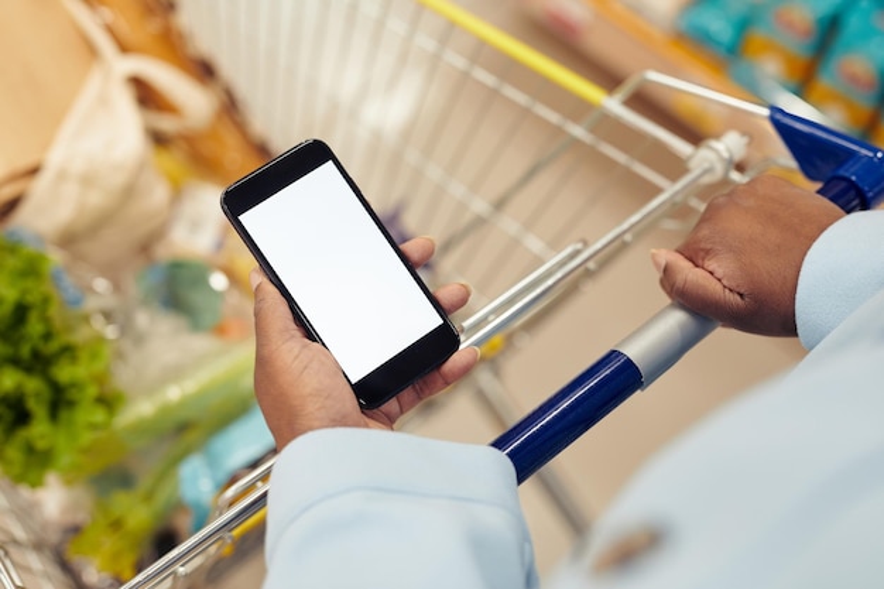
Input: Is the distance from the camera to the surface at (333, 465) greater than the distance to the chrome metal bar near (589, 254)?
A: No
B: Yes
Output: A
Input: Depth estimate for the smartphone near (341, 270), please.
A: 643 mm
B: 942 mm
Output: A
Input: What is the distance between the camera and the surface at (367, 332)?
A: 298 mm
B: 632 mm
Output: B
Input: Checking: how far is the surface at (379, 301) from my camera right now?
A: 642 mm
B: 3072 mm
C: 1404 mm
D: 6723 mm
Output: A
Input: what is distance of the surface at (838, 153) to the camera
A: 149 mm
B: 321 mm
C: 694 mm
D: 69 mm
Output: C
